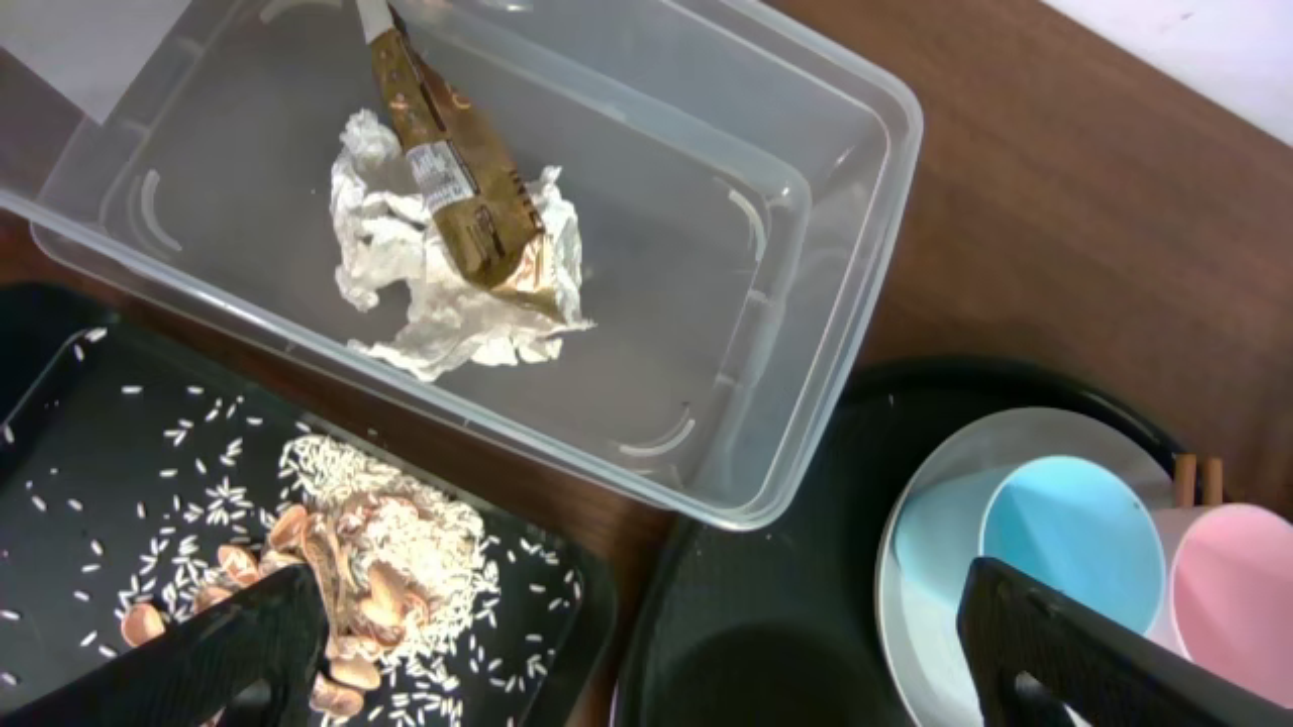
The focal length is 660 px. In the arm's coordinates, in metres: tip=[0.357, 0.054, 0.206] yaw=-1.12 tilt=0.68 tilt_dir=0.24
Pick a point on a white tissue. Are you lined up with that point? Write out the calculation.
White tissue: at (469, 326)
Going straight down, the gripper lands at: (567, 532)
Offset right in the image ≈ -0.044 m
Offset up in the image ≈ 0.082 m
Image right, in the arm's axes = (cos(yaw), sin(yaw)) = (cos(-1.12), sin(-1.12)) = (0.436, -0.900)
Image up, in the arm's axes = (-sin(yaw), cos(yaw)) = (0.900, 0.436)
Move = offset right * image right + offset up * image up = -0.044 * (0.436, -0.900) + 0.082 * (0.900, 0.436) = (0.055, 0.075) m
Target = tip + move = (0.357, 0.054) + (0.055, 0.075) = (0.412, 0.129) m
Length of the move = sqrt(0.055^2 + 0.075^2) = 0.093 m
Lined up (within 0.02 m)? 0.093 >= 0.02, so no
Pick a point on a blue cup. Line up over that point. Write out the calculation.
Blue cup: at (1047, 513)
Going straight down, the gripper lands at: (567, 532)
Offset right in the image ≈ 0.205 m
Offset up in the image ≈ 0.011 m
Image right, in the arm's axes = (cos(yaw), sin(yaw)) = (cos(-1.12), sin(-1.12)) = (0.436, -0.900)
Image up, in the arm's axes = (-sin(yaw), cos(yaw)) = (0.900, 0.436)
Move = offset right * image right + offset up * image up = 0.205 * (0.436, -0.900) + 0.011 * (0.900, 0.436) = (0.099, -0.180) m
Target = tip + move = (0.357, 0.054) + (0.099, -0.180) = (0.456, -0.126) m
Length of the move = sqrt(0.099^2 + (-0.180)^2) = 0.205 m
Lined up to begin with (within 0.02 m)? 0.205 >= 0.02, so no
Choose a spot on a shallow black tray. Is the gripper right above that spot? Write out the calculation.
Shallow black tray: at (756, 653)
Going straight down, the gripper lands at: (567, 532)
Offset right in the image ≈ 0.091 m
Offset up in the image ≈ -0.055 m
Image right, in the arm's axes = (cos(yaw), sin(yaw)) = (cos(-1.12), sin(-1.12)) = (0.436, -0.900)
Image up, in the arm's axes = (-sin(yaw), cos(yaw)) = (0.900, 0.436)
Move = offset right * image right + offset up * image up = 0.091 * (0.436, -0.900) + (-0.055) * (0.900, 0.436) = (-0.010, -0.106) m
Target = tip + move = (0.357, 0.054) + (-0.010, -0.106) = (0.347, -0.052) m
Length of the move = sqrt((-0.010)^2 + (-0.106)^2) = 0.106 m
Lined up (within 0.02 m)? 0.106 >= 0.02, so no
